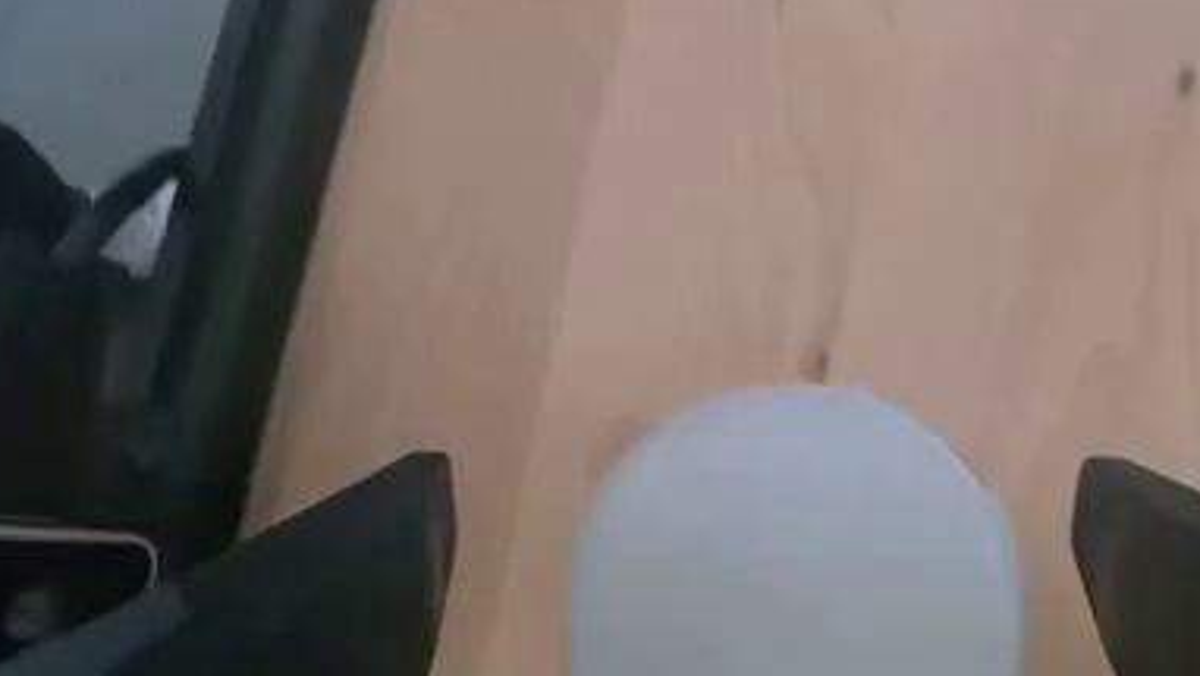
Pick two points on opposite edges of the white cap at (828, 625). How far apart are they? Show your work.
Real span ≈ 4.4 cm
Edge pixels: (570, 625), (1022, 625)
Span in the image = 1022 − 570 = 452 px
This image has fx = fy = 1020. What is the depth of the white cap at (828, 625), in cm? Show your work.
Depth = focal length × real span / span in the image = 1020 × 4.4 / 452 = 9.9 cm
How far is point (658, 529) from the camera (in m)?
0.10
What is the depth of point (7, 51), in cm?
88.4
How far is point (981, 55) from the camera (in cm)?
17.3
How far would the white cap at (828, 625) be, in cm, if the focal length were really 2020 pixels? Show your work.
Depth = focal length × real span / span in the image = 2020 × 4.4 / 452 = 19.7 cm
